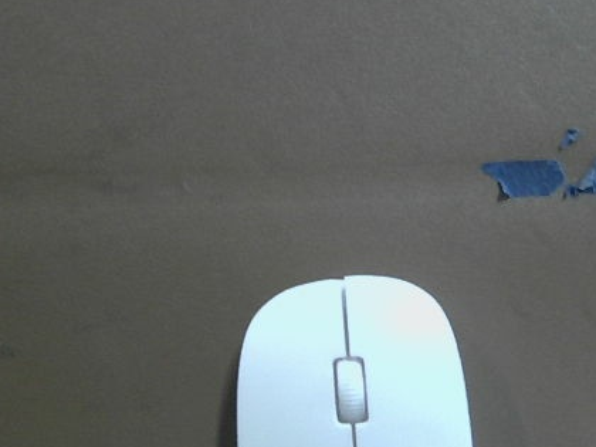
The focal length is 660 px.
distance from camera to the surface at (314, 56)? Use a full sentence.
From the look of it, the surface at (314, 56) is 0.184 m from the camera.
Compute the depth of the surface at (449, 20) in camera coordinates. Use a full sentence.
Looking through the camera, the surface at (449, 20) is about 0.182 m away.
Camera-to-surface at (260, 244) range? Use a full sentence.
The surface at (260, 244) has a depth from the camera of 0.182 m.
